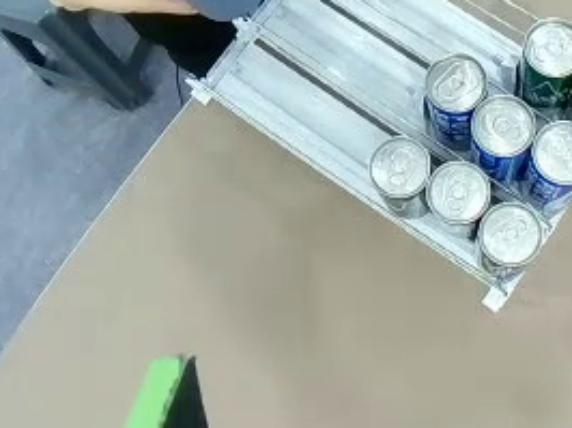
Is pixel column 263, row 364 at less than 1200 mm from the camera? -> yes
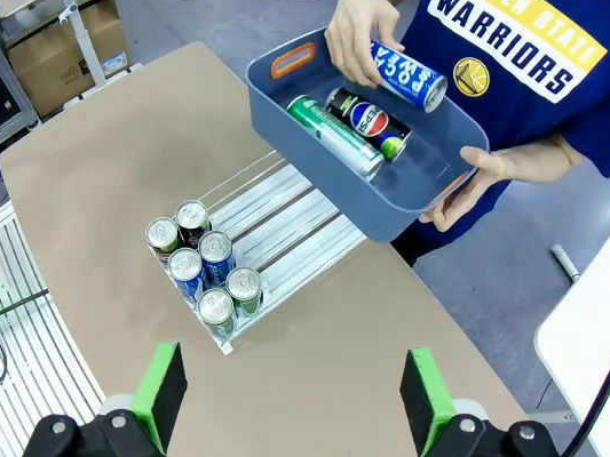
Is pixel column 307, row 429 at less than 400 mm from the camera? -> no
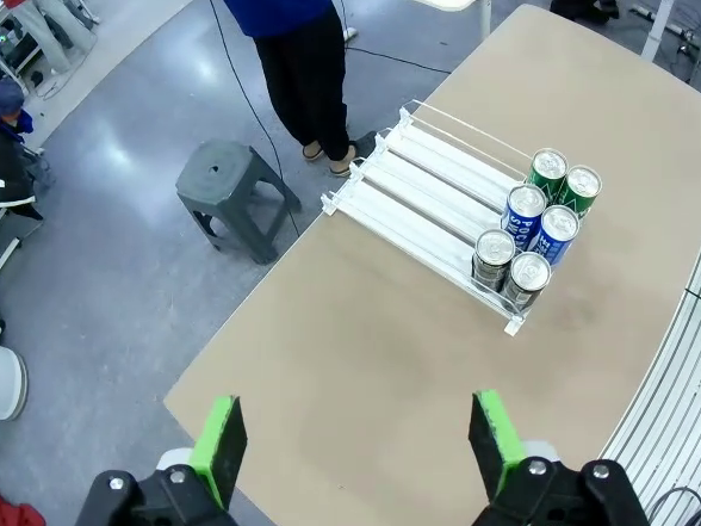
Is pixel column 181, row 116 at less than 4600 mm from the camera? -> yes
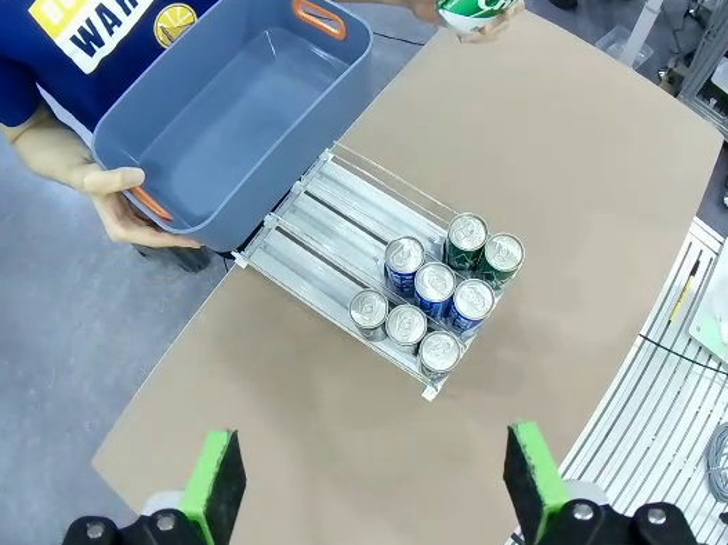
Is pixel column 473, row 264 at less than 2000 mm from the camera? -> yes
